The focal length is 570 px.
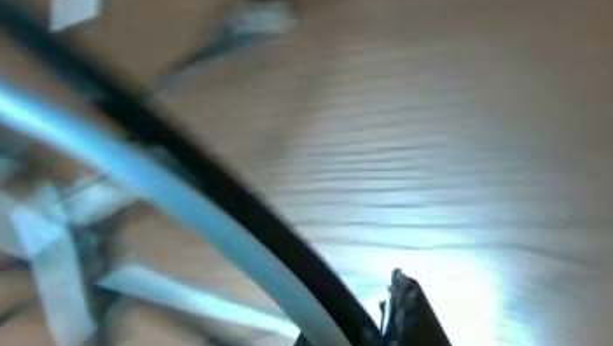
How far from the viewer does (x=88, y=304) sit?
0.332 m

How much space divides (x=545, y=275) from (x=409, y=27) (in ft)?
0.398

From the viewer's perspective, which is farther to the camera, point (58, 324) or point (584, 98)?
point (58, 324)

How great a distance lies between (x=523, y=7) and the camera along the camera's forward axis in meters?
0.213

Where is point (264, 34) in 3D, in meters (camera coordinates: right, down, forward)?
(-0.018, -0.062, 0.253)

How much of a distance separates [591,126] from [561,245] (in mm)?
52

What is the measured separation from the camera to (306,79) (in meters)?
0.252

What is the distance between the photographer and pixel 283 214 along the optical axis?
0.274m

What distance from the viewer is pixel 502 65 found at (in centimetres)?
22.2

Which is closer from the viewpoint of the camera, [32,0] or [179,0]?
[179,0]

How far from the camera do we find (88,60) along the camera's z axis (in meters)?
0.289

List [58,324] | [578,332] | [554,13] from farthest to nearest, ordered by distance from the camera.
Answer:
1. [58,324]
2. [578,332]
3. [554,13]

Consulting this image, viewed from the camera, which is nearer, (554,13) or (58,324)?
(554,13)

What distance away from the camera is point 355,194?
26.0 centimetres

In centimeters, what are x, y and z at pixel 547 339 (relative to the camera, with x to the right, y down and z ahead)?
(10.7, 7.4, 24.7)

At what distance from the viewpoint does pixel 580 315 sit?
23.9 cm

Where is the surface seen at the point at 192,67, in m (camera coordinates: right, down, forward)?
(-0.053, -0.050, 0.270)

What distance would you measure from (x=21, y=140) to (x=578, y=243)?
11.15 inches

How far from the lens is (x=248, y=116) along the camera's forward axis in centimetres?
26.7

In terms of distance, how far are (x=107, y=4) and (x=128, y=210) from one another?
10.4cm

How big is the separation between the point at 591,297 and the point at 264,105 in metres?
0.166

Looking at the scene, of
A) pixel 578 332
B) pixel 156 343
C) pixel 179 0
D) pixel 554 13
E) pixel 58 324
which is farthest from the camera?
pixel 58 324

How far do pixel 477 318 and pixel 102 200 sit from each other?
199 millimetres
